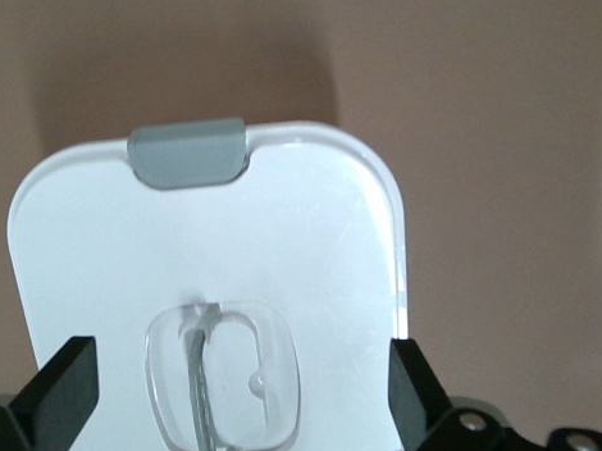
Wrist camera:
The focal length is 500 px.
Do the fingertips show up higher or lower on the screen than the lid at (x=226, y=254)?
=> lower
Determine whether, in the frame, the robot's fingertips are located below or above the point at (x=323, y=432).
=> above
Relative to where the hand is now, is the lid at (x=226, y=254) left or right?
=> left
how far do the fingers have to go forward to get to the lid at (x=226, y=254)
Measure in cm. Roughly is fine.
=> approx. 13 cm
